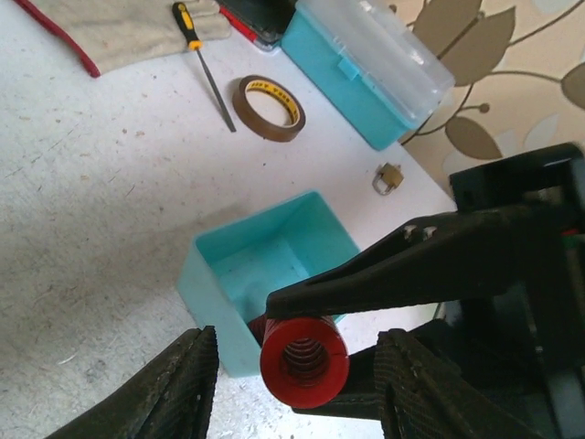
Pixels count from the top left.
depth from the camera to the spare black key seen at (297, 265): not in frame
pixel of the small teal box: (265, 265)
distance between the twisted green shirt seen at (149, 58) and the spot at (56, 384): not visible
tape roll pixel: (266, 107)
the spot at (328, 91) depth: 22.2 inches
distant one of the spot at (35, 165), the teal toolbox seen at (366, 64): the teal toolbox seen at (366, 64)
